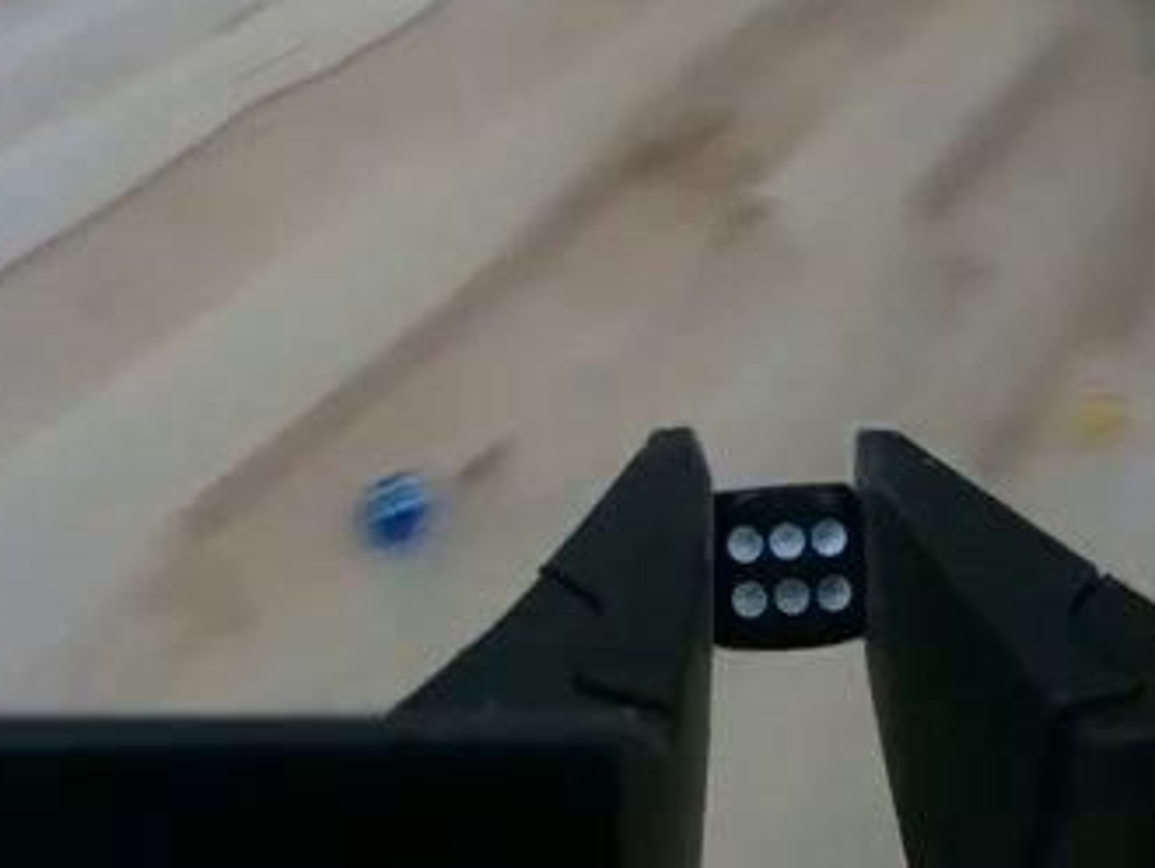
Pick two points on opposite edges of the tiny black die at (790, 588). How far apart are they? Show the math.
Physical size ≈ 1.4 cm
Opposite edges: (790, 488), (790, 649)
Apparent size = 649 − 488 = 161 px
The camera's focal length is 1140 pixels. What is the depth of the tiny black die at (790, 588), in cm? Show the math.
Depth = focal length × physical size / apparent size = 1140 × 1.4 / 161 = 9.9 cm
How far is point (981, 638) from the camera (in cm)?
6.8
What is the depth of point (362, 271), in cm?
36.0
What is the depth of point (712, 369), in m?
0.373
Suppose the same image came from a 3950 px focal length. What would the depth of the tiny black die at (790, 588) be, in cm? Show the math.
Depth = focal length × physical size / apparent size = 3950 × 1.4 / 161 = 34.3 cm
